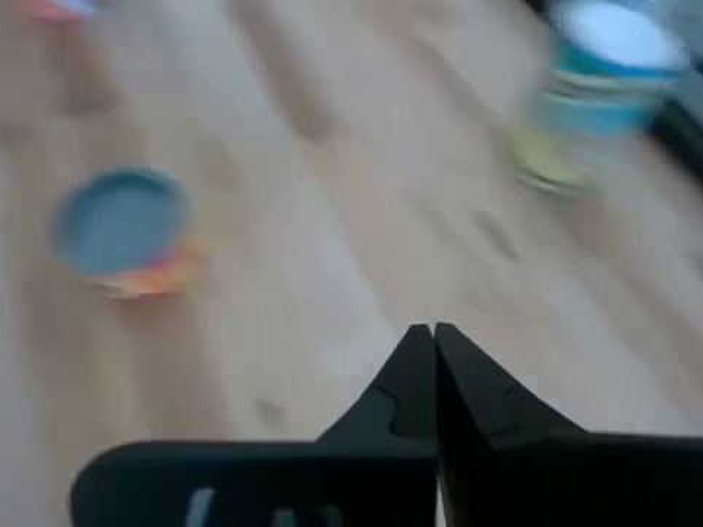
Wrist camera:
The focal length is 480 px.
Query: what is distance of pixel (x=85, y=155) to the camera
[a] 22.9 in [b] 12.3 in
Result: [b] 12.3 in
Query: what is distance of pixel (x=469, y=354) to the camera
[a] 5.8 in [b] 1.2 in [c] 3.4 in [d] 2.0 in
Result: [c] 3.4 in
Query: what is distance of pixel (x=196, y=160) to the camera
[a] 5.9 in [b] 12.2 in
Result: [b] 12.2 in
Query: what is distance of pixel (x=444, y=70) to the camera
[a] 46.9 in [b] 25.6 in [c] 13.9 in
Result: [c] 13.9 in
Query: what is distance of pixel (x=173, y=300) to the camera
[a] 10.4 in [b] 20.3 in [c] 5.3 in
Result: [a] 10.4 in
